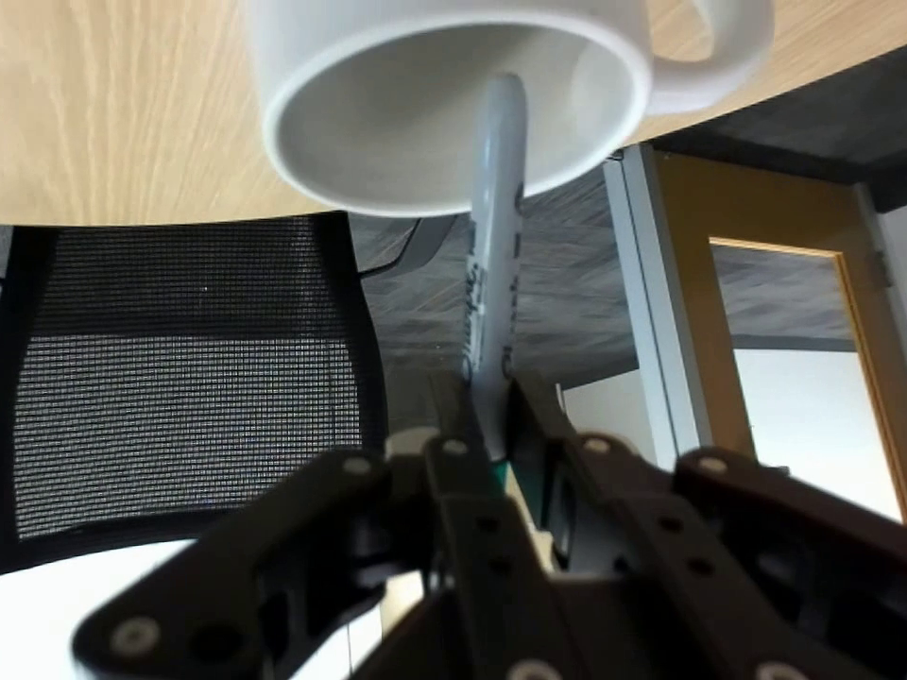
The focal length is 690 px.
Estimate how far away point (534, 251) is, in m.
2.71
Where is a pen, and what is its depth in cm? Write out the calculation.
Position in the image: (498, 227)
Endpoints: (467, 266), (518, 269)
Apparent size = √((518 − 467)² + (269 − 266)²) = 51 px
Real size ≈ 1.2 cm
Distance = focal length × real size ÷ apparent size = 690 × 1.2 ÷ 51 = 16.2 cm
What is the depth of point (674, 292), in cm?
190.2
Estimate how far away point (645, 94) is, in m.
0.15
